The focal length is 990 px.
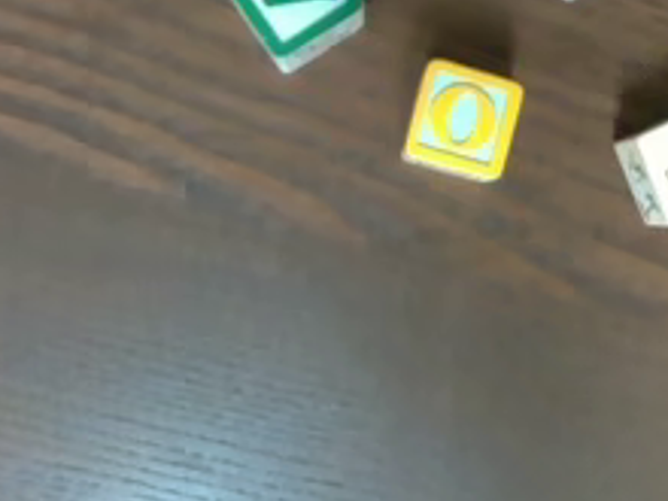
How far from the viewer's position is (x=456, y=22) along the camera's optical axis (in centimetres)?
32.4

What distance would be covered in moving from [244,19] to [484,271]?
0.11m

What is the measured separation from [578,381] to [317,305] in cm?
9.1

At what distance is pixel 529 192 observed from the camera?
0.33 meters

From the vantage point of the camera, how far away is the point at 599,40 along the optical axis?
32.3 centimetres

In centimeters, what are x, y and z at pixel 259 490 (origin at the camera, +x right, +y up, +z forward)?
(-2.2, -7.8, 33.1)

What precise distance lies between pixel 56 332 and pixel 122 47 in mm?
90

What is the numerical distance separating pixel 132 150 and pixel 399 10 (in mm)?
93

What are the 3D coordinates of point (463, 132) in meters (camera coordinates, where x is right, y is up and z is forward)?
(0.039, 0.035, 0.295)

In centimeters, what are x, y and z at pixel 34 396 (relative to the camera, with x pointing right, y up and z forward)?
(-8.8, -4.5, 33.1)

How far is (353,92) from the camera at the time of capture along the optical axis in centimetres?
32.5

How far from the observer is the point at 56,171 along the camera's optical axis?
32.9 cm

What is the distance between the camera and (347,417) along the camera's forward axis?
12.96 inches

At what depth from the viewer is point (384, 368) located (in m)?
0.33

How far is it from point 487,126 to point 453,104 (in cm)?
1.2

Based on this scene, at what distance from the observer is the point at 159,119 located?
1.073 feet

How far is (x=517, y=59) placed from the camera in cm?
32.4

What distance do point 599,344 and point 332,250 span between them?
0.09 meters
